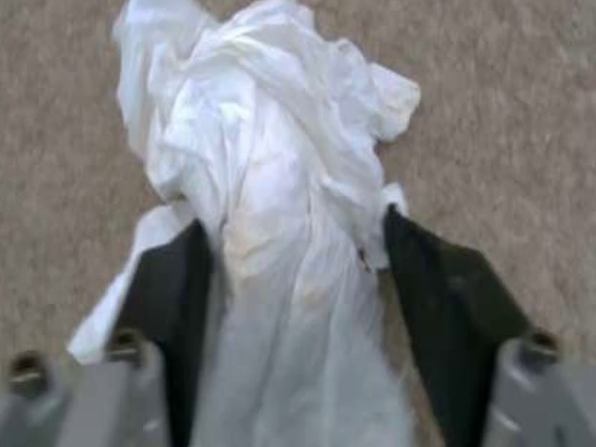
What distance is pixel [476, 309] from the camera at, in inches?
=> 3.4 in
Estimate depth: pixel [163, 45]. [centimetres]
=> 12.1 cm
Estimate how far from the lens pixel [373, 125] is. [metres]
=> 0.132 m
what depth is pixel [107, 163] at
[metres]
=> 0.136 m
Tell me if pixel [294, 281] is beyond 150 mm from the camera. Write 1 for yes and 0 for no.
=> 0
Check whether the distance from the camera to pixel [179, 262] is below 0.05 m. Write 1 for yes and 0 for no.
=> 0
